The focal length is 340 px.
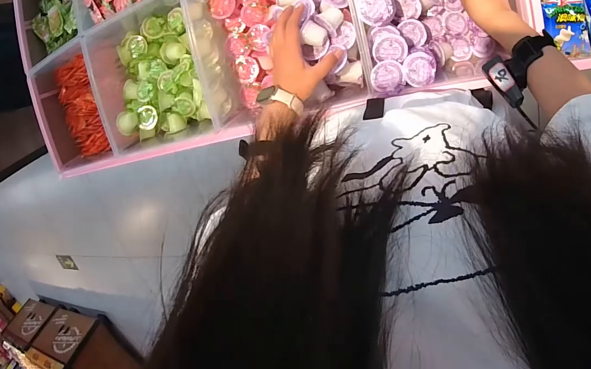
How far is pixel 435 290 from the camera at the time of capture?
6.75 inches

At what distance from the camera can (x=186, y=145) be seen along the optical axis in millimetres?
611

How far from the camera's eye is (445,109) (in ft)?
0.933

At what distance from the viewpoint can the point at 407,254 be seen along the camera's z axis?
0.188 meters

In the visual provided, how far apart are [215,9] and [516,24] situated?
1.545 ft

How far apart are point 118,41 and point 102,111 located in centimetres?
15.4

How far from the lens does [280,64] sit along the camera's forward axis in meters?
0.448

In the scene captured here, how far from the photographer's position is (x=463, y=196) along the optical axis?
0.643 ft

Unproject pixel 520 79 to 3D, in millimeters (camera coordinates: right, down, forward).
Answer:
(276, -124, 329)

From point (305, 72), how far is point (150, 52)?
14.10 inches

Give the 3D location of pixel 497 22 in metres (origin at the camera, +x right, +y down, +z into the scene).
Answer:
(0.267, -0.214, 0.350)

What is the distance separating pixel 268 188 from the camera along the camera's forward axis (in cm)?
21.8

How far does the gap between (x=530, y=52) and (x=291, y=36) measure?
0.316 meters

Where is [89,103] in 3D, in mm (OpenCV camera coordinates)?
(-491, -163, 662)

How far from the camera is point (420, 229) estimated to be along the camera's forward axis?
19.2 cm

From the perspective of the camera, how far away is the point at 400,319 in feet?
0.556
